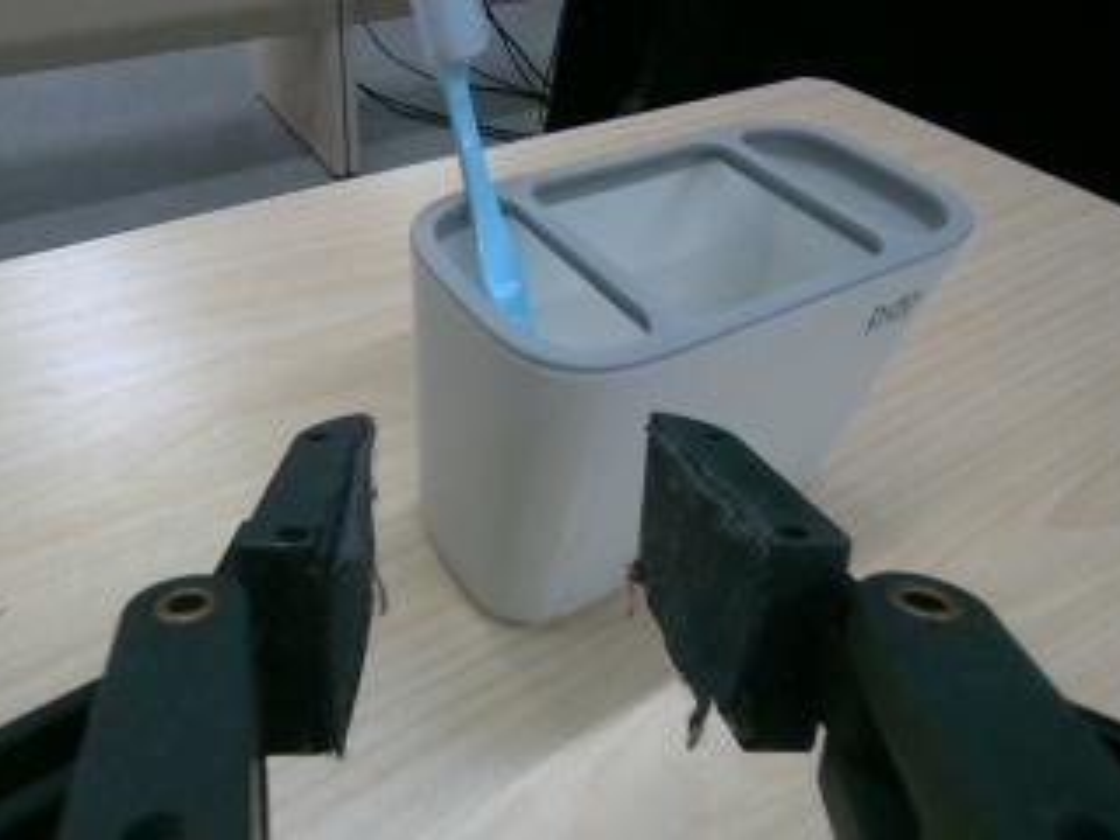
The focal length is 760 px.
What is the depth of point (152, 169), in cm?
179.4
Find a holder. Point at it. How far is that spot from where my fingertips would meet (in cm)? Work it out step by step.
Where the fingertips would meet: at (516, 471), depth ≈ 11.4 cm
Holder: at (687, 369), depth ≈ 16.7 cm
Ahead = object depth − fingertip depth = 16.7 − 11.4 = 5.3 cm
Right of the fingertips ≈ 4.2 cm
Down from the fingertips ≈ -1.9 cm
Total distance = √(ahead² + right² + down²) = √(5.3² + 4.2² + (-1.9)²) = 7.0 cm
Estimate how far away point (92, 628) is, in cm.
23.1
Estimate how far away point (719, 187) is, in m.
0.24
